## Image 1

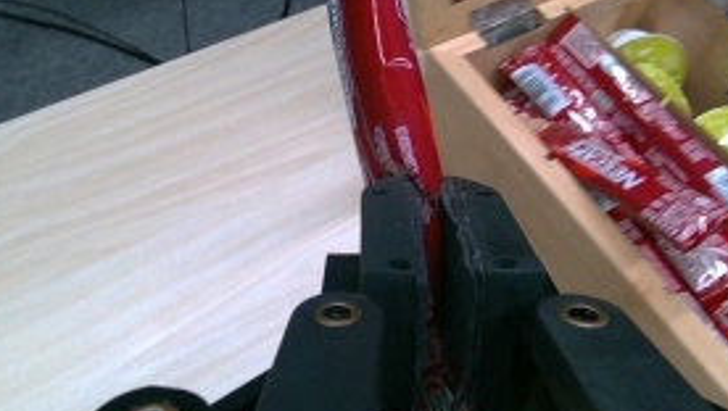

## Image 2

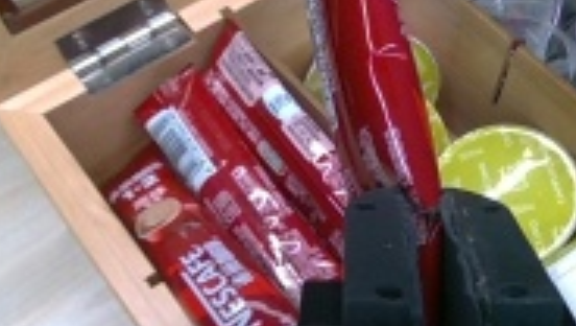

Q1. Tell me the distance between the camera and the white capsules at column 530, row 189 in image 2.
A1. 224 mm.

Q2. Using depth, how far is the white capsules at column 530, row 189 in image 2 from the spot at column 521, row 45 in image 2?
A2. 49 mm.

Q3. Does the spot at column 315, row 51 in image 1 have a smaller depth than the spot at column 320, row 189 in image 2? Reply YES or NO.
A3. NO.

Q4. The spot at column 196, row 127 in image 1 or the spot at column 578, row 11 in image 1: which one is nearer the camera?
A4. The spot at column 578, row 11 in image 1.

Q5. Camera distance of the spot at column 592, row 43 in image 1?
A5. 278 mm.

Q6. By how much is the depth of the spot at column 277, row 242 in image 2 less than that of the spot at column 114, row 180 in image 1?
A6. 126 mm.

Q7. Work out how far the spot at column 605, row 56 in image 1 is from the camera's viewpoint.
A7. 273 mm.

